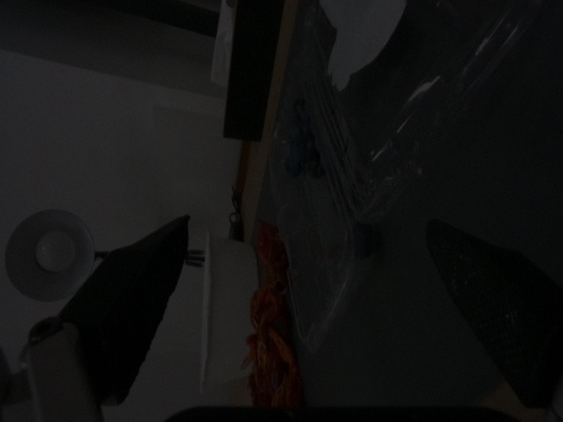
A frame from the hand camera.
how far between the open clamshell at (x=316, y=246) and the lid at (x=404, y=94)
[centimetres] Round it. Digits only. 14
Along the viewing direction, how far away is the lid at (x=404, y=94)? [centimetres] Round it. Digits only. 17
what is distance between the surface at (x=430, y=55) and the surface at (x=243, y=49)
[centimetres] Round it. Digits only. 40
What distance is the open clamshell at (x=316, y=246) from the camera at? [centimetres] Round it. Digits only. 27
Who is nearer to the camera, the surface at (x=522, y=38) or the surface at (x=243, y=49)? surface at (x=522, y=38)
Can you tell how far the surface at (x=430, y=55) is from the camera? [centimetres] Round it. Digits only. 15
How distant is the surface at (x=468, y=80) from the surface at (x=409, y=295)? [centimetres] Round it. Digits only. 9
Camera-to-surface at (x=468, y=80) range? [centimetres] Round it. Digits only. 13
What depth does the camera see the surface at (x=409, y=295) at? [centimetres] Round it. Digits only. 15
